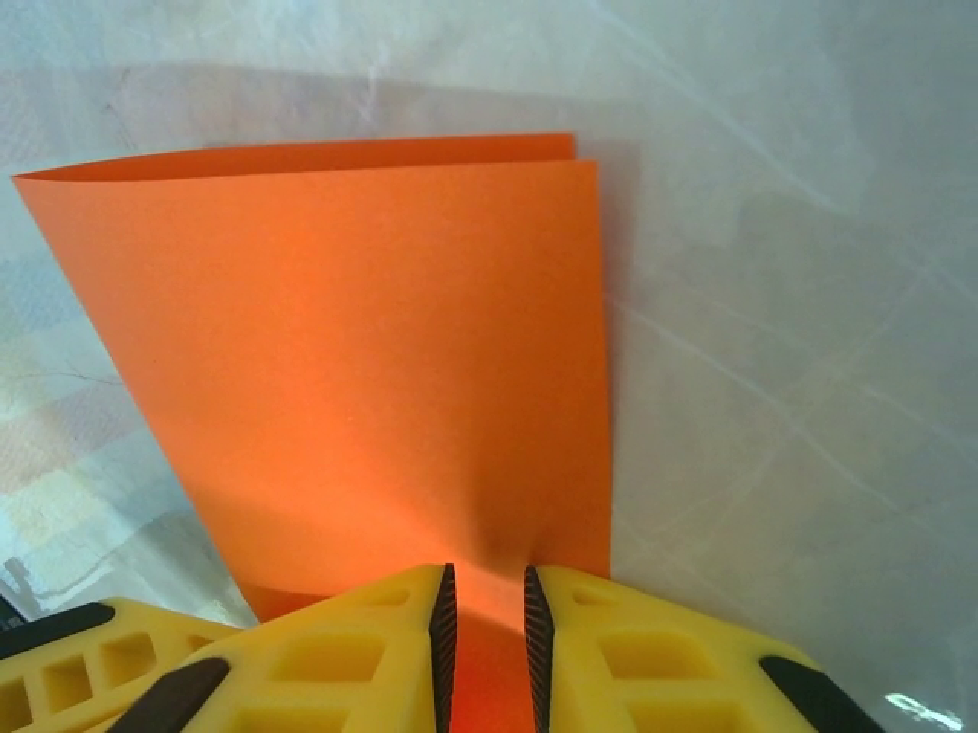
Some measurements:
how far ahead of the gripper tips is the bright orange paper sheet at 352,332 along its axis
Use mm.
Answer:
About 9 mm along the axis.
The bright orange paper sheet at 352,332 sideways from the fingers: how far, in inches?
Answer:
Approximately 0.8 in left.
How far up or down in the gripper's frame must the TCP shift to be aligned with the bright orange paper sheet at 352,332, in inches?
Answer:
It's 1.6 in up in the gripper's frame.
